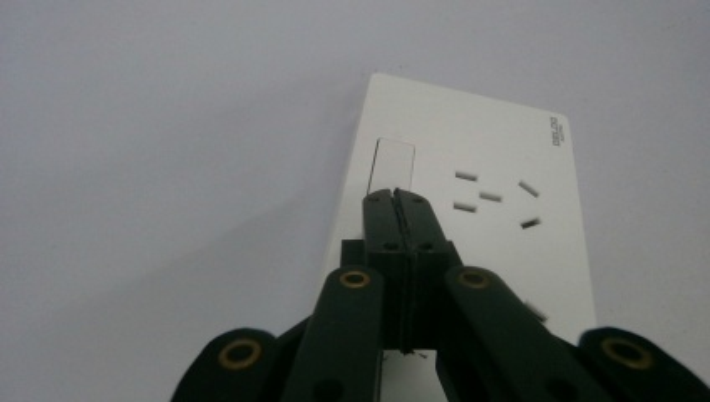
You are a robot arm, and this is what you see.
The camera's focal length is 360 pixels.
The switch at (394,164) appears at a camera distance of 0.128 m.
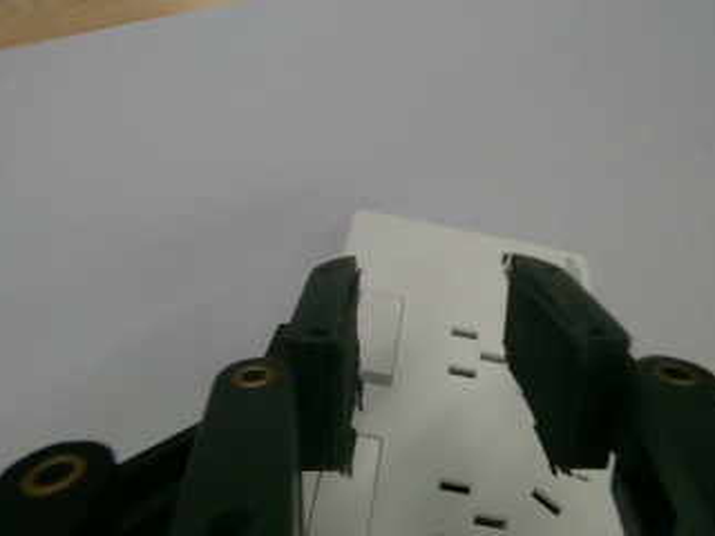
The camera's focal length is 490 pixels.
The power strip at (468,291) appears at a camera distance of 0.155 m.
